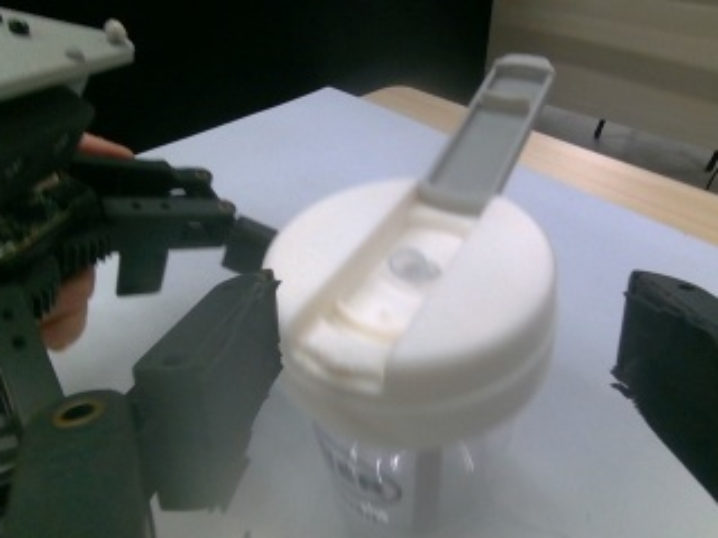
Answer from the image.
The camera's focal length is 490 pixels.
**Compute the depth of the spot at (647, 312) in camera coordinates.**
Approx. 8.4 cm

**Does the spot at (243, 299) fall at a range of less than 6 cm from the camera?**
Nope

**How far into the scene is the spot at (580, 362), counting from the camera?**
Approx. 23.4 cm

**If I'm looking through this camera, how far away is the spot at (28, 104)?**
Approx. 13.8 cm

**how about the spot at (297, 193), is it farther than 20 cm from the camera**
Yep

